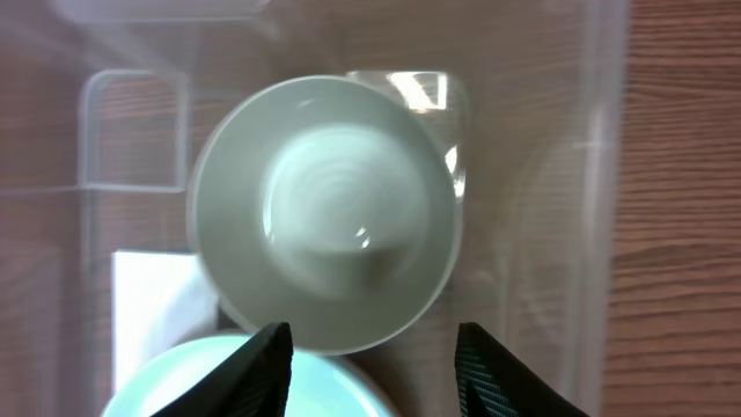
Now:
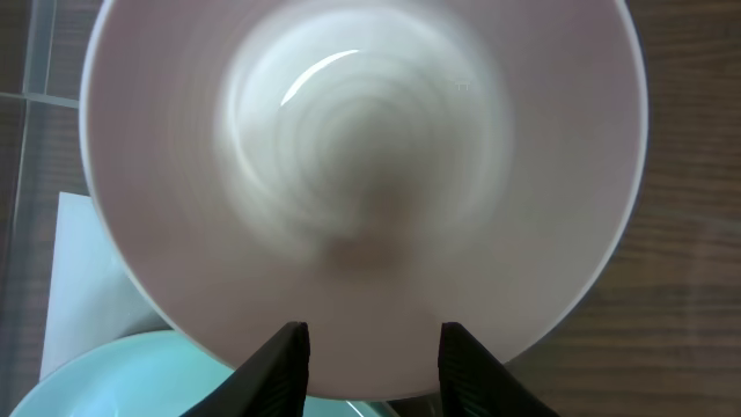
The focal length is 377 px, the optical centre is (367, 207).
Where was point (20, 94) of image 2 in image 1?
[78, 185]
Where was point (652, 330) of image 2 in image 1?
[548, 300]
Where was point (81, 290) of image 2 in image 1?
[137, 320]
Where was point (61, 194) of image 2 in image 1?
[115, 252]
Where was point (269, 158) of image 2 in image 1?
[259, 211]
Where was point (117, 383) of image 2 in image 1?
[173, 382]
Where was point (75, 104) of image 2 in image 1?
[118, 186]
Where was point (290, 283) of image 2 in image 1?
[283, 296]
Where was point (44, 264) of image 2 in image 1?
[108, 305]
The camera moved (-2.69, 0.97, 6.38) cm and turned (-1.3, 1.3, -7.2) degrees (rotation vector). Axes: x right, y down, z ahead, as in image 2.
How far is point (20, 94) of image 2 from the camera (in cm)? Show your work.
Same point in image 1: (78, 185)
Lens distortion: small
Corrected for the turn = (78, 185) rotated by (1.3, -1.3, 7.2) degrees = (69, 139)
Disparity in x = 69 - 20 = 49 px
Pixels from centre = 69 - 367 = -298 px
Depth = (focal length · move right - pixels from centre · move ahead) / disparity = (377 · (-2.69) - (-298) · 6.38) / 49 = (-1014.13 - (-1901.24)) / 49 = 887.11 / 49 = 18.1 cm
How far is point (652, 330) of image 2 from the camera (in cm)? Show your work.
Same point in image 1: (548, 300)
Lens distortion: small
Corrected for the turn = (548, 300) rotated by (1.3, -1.3, 7.2) degrees = (524, 311)
Disparity in x = 524 - 652 = -128 px
Pixels from centre = 524 - 367 = 157 px
Depth = (focal length · move right - pixels from centre · move ahead) / disparity = (377 · (-2.69) - 157 · 6.38) / (-128) = (-1014.13 - 1001.66) / (-128) = -2015.79 / (-128) = 15.7 cm
